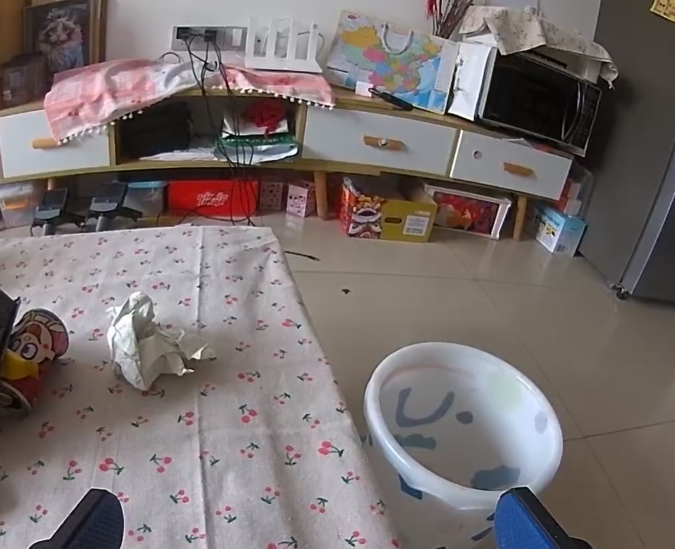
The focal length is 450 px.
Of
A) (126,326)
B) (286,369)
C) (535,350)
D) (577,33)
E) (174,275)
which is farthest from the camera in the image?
(577,33)

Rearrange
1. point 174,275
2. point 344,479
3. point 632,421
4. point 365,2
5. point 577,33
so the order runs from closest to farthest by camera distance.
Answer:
point 344,479
point 174,275
point 632,421
point 577,33
point 365,2

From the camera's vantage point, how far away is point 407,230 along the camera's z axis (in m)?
1.399

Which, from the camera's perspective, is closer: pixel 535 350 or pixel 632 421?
pixel 632 421

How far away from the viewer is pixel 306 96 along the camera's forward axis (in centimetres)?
119.7

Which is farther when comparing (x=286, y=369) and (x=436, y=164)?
(x=436, y=164)

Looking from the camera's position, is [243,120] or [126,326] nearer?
[126,326]

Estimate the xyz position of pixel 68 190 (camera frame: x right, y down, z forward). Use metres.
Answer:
(-0.786, -0.287, 1.156)

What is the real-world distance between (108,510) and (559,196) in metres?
1.730

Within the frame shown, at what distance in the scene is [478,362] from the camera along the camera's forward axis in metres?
0.444

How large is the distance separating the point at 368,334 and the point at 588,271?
1.110m

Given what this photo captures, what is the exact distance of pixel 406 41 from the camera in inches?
54.33

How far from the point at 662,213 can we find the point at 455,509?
1442mm

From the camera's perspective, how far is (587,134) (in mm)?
1370

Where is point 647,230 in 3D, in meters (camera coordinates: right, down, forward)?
(1.073, -0.209, 1.297)

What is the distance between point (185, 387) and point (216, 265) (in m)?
0.193

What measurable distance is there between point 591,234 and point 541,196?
0.281 metres

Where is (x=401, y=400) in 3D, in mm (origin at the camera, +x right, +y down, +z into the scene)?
(68, 131, 456)

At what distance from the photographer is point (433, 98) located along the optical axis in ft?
4.667

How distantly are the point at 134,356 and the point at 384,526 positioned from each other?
0.703ft

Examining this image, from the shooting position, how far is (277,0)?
4.170 feet

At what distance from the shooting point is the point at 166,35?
1.250 m

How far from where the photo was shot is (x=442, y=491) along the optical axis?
0.961ft
